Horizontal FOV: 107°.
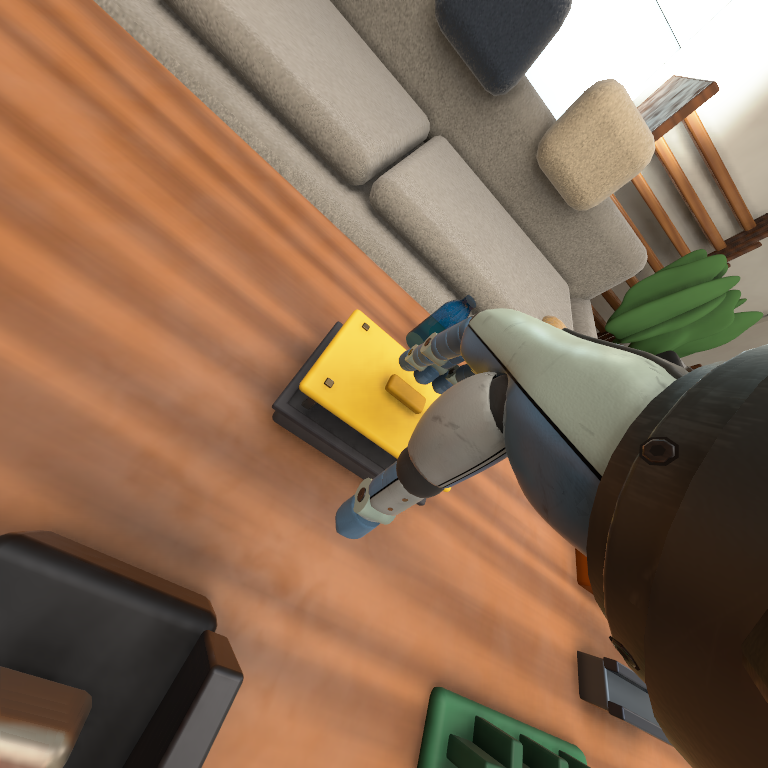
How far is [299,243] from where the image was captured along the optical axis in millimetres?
315

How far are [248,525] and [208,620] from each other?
61 millimetres

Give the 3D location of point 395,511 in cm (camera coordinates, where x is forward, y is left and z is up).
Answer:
(10.5, -0.4, -4.8)

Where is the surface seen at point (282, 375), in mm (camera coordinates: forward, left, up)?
(245, 89, 7)

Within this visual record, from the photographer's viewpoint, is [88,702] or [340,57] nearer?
[88,702]

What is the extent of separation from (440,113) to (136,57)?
1.583 metres

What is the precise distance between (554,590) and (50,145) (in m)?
0.639

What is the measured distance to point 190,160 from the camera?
10.80 inches

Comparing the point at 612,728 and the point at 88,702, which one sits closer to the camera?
the point at 88,702

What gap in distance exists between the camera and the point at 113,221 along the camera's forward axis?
8.45 inches

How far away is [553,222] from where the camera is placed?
1.539 metres

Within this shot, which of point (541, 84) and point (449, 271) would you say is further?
point (541, 84)

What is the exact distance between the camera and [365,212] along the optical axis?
0.983 m

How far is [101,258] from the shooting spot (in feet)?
0.660

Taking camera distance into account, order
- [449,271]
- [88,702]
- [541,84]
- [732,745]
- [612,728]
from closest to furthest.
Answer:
[732,745]
[88,702]
[612,728]
[449,271]
[541,84]

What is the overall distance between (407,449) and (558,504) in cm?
5.1

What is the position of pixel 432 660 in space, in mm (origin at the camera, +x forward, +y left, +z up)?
(227, -39, -224)

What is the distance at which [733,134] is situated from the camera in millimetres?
1640

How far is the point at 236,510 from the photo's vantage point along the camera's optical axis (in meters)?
0.191

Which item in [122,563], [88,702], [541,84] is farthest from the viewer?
[541,84]

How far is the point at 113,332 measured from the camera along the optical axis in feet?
0.620

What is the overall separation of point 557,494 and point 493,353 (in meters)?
0.044

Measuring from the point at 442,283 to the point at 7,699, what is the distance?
3.870 ft
